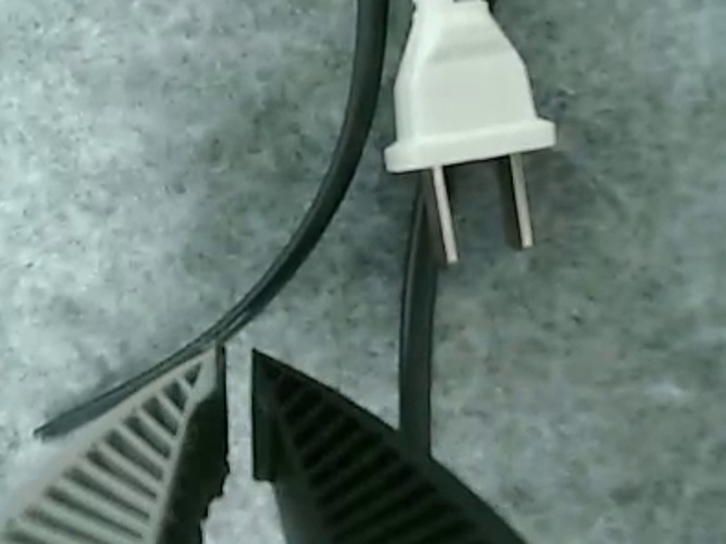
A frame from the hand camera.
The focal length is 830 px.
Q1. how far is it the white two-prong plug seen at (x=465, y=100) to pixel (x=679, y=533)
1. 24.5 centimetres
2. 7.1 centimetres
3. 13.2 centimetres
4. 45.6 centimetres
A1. 2. 7.1 centimetres

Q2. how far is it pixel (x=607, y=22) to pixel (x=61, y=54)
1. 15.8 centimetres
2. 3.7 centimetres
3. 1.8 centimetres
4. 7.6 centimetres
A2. 4. 7.6 centimetres

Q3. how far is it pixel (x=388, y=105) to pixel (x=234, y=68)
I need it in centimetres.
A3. 2.2 centimetres

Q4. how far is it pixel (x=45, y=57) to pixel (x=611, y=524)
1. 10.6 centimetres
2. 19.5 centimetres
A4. 1. 10.6 centimetres

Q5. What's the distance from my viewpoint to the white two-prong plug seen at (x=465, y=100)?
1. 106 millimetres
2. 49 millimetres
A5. 1. 106 millimetres

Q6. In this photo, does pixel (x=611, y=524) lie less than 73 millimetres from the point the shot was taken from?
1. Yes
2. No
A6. 2. No

